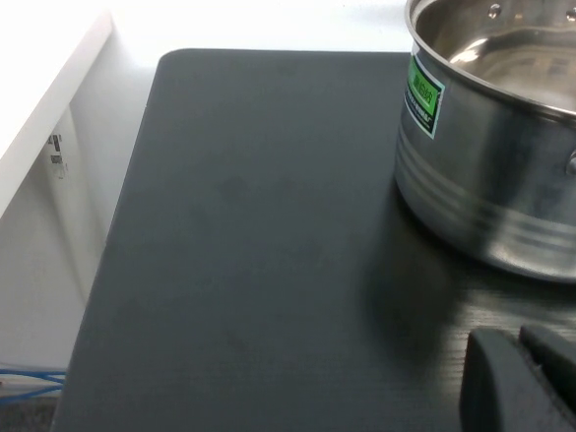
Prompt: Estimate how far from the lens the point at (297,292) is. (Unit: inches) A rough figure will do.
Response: Roughly 14 inches from the viewpoint.

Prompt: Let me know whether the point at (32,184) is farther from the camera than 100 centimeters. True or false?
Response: false

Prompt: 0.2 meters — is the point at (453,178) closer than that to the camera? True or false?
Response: false

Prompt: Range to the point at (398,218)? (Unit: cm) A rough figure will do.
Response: Approximately 41 centimeters.

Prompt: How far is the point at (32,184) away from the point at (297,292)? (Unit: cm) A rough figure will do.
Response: That's roughly 49 centimeters.

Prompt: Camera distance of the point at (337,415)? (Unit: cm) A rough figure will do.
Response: Somewhere near 29 centimeters.

